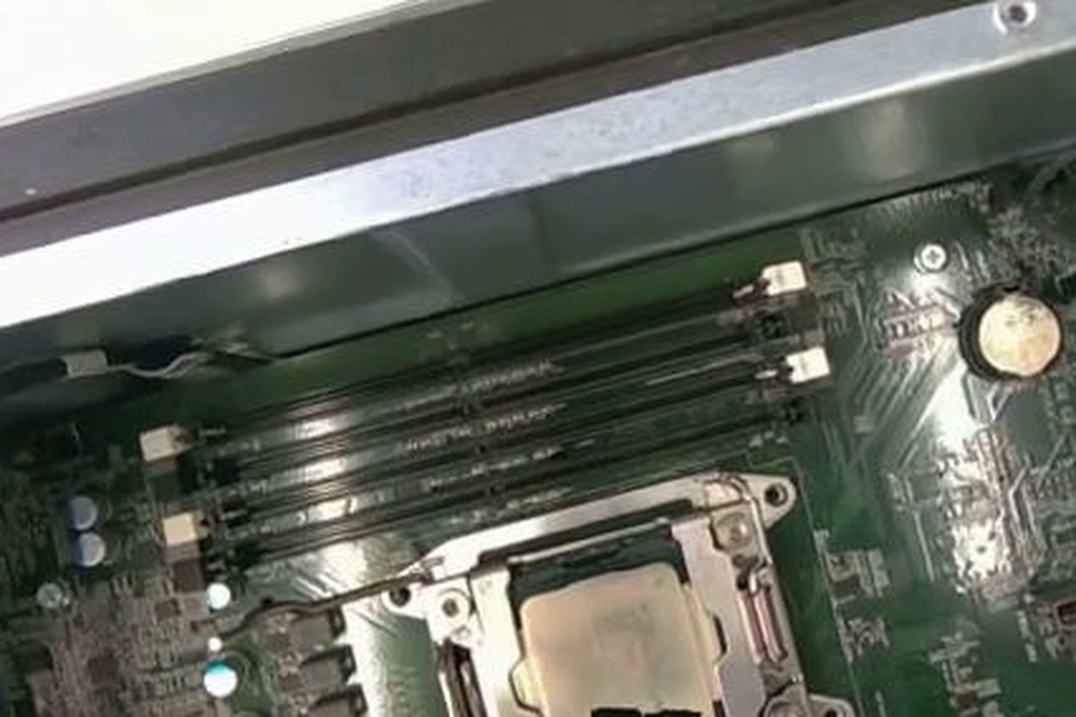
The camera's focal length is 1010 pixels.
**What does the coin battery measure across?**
1 inch

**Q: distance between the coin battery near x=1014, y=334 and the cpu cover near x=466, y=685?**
6 inches

